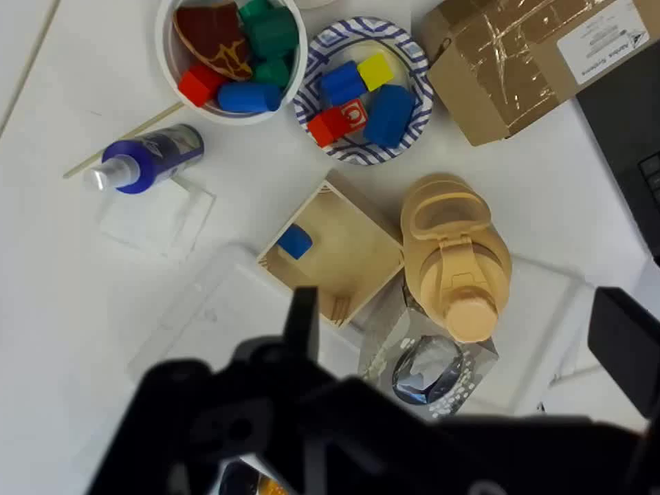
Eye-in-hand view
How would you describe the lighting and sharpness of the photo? The table is brightly lit, but the image is slightly soft.
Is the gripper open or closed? Open
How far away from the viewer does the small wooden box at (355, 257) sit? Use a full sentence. Along the camera's viewing axis, the small wooden box at (355, 257) is 24.8 inches out.
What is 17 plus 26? 43
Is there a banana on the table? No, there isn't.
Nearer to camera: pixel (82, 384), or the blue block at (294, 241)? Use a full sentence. Between pixel (82, 384) and the blue block at (294, 241), the one more in the foreground is the blue block at (294, 241).
